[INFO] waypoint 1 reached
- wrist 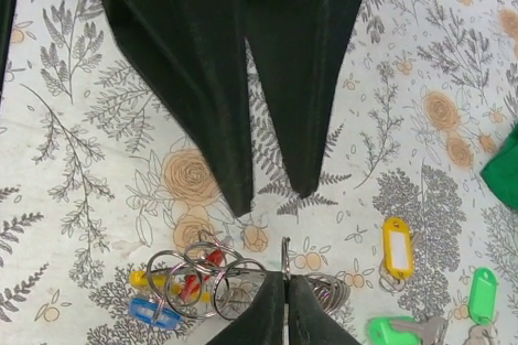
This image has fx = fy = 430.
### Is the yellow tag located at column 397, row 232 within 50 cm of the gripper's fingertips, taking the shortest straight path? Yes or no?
Yes

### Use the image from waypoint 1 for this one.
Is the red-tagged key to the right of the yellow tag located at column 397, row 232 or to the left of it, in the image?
Left

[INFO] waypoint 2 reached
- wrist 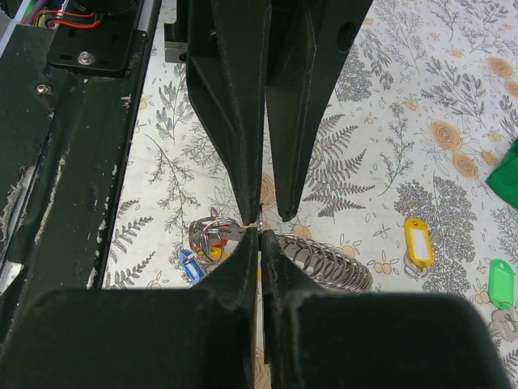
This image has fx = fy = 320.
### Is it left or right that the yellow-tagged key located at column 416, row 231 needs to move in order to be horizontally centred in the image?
Left

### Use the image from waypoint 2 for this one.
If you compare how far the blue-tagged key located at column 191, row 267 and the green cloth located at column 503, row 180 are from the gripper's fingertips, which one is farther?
The green cloth

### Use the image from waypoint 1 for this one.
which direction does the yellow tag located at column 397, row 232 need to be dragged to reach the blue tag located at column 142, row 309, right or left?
Left

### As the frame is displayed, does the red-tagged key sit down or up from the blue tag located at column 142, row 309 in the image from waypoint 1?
Up

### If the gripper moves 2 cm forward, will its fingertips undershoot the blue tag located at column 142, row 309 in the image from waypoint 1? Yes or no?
Yes

